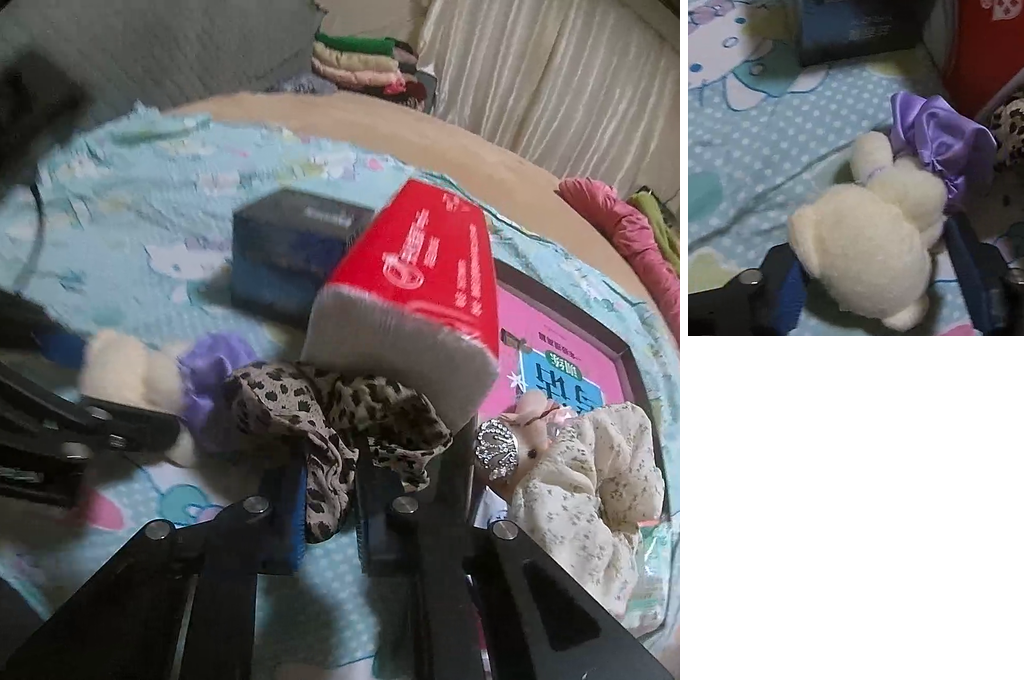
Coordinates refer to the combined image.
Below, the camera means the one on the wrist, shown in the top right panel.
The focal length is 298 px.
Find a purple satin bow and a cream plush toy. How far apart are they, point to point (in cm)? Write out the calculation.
Purple satin bow: at (936, 138), depth ≈ 11.1 cm
Cream plush toy: at (869, 234), depth ≈ 8.8 cm
Gap across the image ≈ 3.8 cm
Depth gap = 11.1 − 8.8 = 2.3 cm
Distance = √(gap across the image² + depth gap²) = √(3.8² + 2.3²) = 4.4 cm
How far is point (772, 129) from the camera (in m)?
0.13
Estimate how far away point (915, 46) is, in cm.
17.9
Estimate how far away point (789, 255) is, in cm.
8.7
